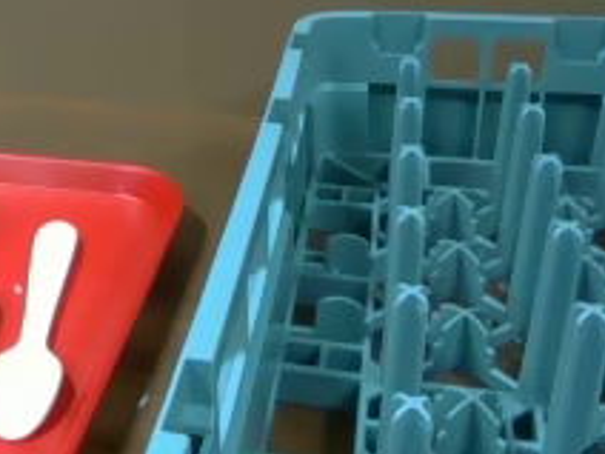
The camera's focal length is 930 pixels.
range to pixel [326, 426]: 15.0 inches
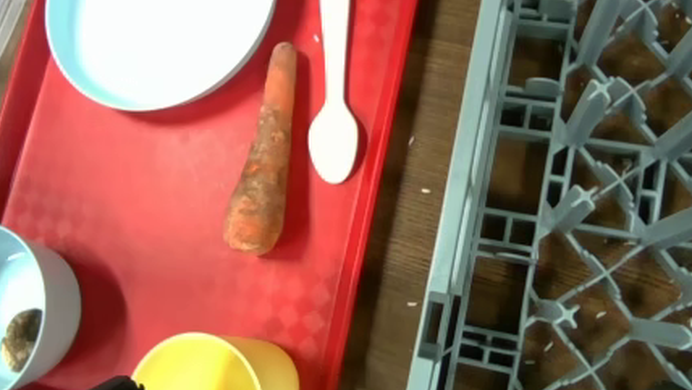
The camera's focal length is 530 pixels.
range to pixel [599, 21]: 10.5 inches
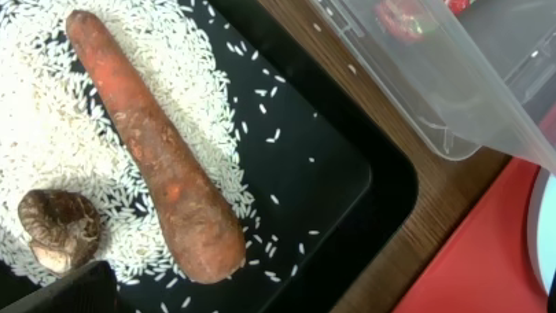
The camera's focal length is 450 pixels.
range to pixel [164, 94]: 9.6 inches
